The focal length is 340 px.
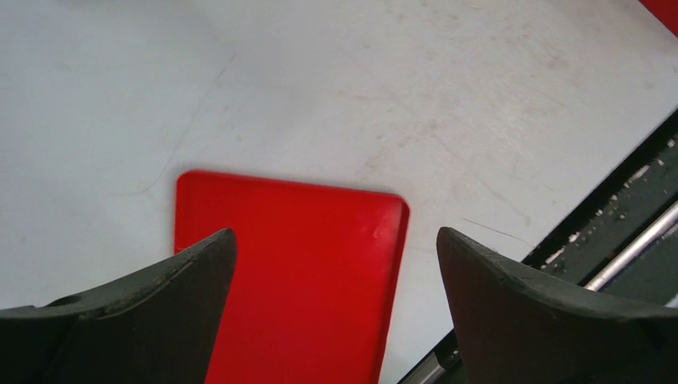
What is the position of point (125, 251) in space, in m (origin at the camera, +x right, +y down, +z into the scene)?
(-0.198, 0.054, 0.313)

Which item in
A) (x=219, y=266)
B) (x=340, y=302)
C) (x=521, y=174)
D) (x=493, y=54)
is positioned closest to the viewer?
(x=219, y=266)

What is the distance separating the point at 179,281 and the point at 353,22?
0.802 ft

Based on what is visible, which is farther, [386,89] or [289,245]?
[289,245]

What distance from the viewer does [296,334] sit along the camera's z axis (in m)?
0.33

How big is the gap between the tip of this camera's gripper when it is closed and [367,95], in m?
0.17

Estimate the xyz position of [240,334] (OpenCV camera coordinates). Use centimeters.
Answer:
(-9.8, 13.6, 33.0)

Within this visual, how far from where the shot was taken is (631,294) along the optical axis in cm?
32.3

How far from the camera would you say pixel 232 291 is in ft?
1.05

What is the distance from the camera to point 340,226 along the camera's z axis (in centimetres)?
30.8

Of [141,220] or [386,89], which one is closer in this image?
[386,89]

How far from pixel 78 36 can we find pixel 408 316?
1.220 ft

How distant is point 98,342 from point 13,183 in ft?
1.11

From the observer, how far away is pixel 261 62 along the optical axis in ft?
0.91

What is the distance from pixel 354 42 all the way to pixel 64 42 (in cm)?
23.2

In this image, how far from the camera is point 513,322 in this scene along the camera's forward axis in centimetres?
8.4

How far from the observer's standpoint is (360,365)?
34.1 centimetres

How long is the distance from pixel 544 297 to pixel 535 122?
0.26 metres

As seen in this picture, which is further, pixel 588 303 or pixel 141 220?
pixel 141 220

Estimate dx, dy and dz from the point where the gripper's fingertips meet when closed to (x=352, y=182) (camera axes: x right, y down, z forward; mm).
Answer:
(12, -27, 151)

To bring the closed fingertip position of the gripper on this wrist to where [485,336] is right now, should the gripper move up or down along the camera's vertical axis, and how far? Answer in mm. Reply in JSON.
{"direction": "down", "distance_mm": 24}

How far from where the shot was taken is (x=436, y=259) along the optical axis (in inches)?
12.51

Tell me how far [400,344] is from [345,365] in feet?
0.19

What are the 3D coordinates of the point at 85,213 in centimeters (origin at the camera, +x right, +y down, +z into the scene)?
(-22.9, 1.8, 30.4)

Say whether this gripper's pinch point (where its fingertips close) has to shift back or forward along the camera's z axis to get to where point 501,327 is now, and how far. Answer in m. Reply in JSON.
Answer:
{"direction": "back", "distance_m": 0.059}

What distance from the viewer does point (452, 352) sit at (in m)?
0.34

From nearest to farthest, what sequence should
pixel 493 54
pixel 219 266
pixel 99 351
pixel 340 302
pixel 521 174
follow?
1. pixel 99 351
2. pixel 219 266
3. pixel 493 54
4. pixel 521 174
5. pixel 340 302
